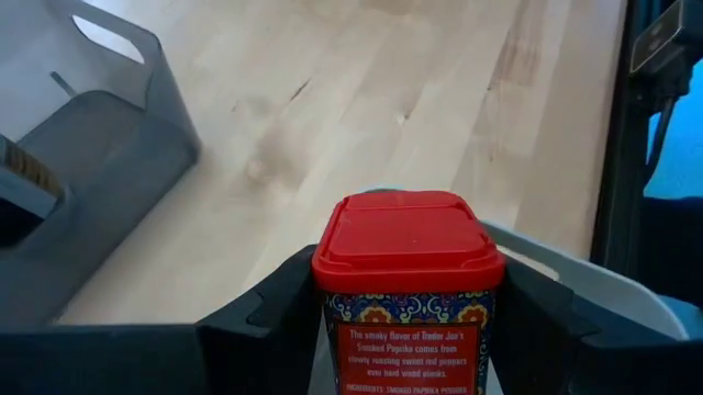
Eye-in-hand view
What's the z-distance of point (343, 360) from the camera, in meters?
Around 0.084 m.

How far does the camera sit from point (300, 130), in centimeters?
Around 26.1 cm.

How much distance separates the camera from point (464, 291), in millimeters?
Around 76 mm.

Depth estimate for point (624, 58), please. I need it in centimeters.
Around 29.2 cm.

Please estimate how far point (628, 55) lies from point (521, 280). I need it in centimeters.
Around 31.2 cm.

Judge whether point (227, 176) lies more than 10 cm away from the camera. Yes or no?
Yes.

